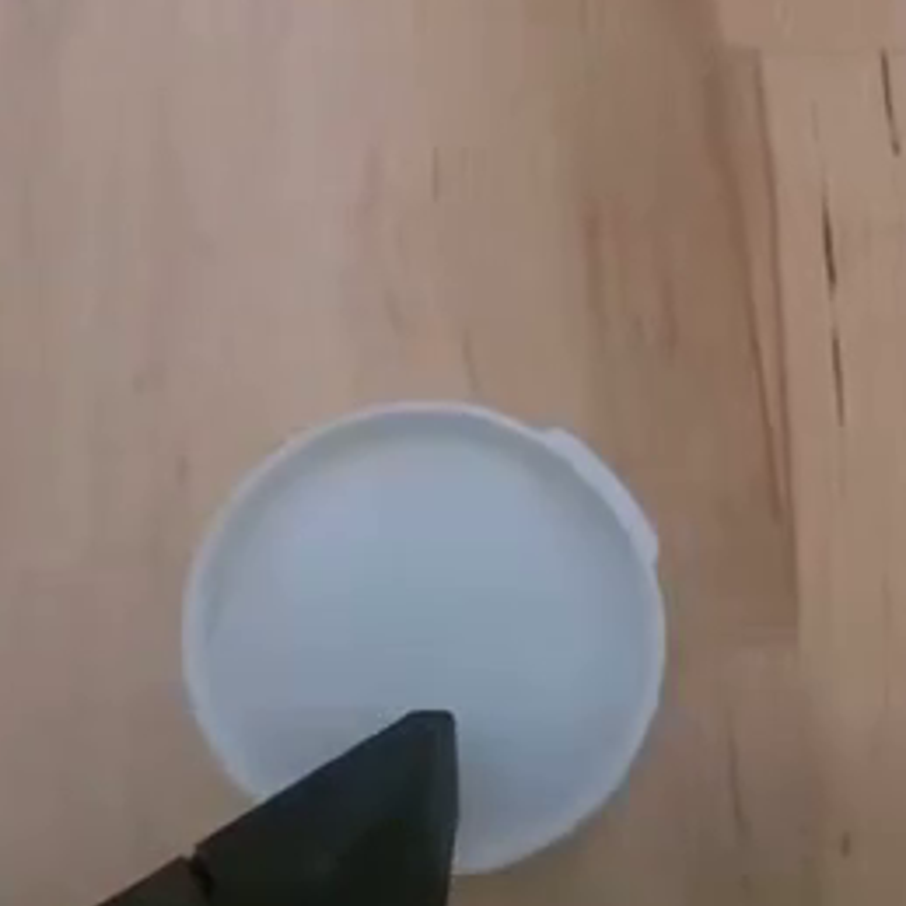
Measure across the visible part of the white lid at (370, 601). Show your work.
True size: about 4.7 cm
Edge pixels: (205, 543), (657, 702)
Apparent size = sqrt((657 - 205)^2 + (702 - 543)^2) = 479 px
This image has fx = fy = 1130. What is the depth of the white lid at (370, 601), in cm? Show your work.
Depth = focal length * true size / apparent size = 1130 * 4.7 / 479 = 11.1 cm
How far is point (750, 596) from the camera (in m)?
0.122
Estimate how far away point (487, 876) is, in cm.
11.2
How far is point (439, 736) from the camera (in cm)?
9.9
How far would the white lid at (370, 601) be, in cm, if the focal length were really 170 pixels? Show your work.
Depth = focal length * true size / apparent size = 170 * 4.7 / 479 = 1.7 cm
